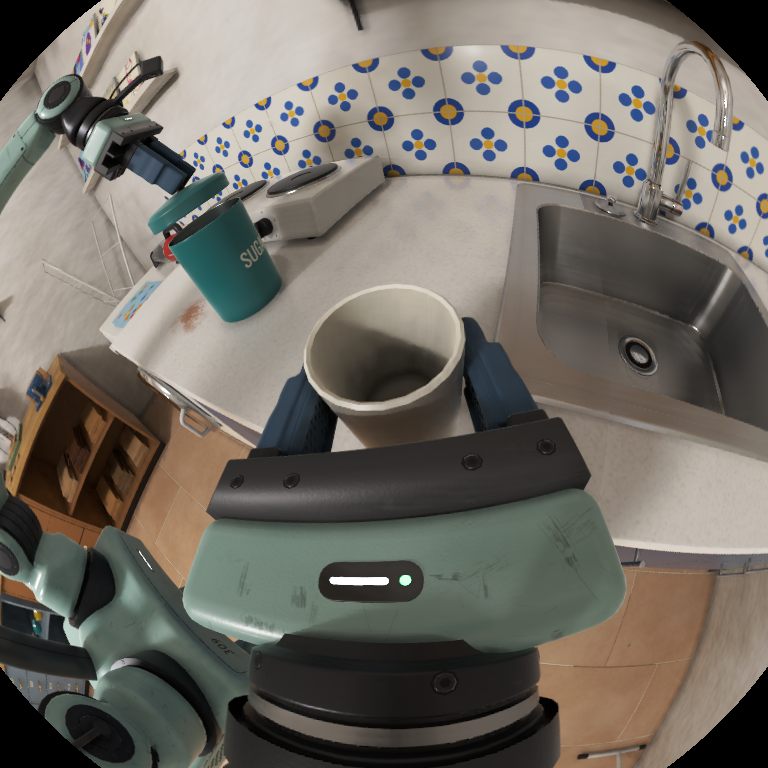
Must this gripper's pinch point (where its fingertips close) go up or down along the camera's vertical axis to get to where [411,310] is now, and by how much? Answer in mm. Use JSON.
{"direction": "up", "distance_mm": 18}

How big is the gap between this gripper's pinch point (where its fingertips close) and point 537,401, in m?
0.12

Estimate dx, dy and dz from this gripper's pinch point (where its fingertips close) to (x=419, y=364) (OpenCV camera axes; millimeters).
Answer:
(15, 5, 13)

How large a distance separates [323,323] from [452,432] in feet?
0.27

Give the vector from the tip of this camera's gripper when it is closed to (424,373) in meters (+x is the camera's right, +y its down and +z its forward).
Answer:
(0.018, 0.010, 0.018)

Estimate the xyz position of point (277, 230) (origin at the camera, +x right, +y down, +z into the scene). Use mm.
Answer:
(-184, -265, 425)

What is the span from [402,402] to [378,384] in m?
0.09

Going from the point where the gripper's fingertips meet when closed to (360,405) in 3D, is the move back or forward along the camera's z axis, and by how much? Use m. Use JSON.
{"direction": "back", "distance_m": 0.060}

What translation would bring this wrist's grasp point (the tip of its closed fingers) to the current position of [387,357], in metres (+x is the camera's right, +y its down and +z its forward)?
(-0.004, 0.002, 0.010)

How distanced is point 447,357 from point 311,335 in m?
0.07

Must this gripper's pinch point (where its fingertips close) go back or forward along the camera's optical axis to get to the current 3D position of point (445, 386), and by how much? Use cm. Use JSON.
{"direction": "back", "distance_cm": 5.7}

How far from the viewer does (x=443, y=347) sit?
0.443 feet

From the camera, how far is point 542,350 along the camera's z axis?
0.722ft

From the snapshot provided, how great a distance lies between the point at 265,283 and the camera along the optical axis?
12.92 inches

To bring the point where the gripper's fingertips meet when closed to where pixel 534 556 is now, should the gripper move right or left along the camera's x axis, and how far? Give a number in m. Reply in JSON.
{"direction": "right", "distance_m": 0.020}

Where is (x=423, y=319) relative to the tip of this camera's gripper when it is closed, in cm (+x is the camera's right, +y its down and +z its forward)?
(1.3, -1.4, -2.1)

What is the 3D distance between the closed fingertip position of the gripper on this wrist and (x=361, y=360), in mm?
18

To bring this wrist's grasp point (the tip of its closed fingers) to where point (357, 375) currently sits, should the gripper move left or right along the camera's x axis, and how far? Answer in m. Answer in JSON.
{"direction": "left", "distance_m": 0.020}

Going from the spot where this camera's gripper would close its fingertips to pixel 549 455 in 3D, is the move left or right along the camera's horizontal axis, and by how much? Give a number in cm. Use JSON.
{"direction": "right", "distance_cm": 3.1}

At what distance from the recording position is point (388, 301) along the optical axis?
0.13m
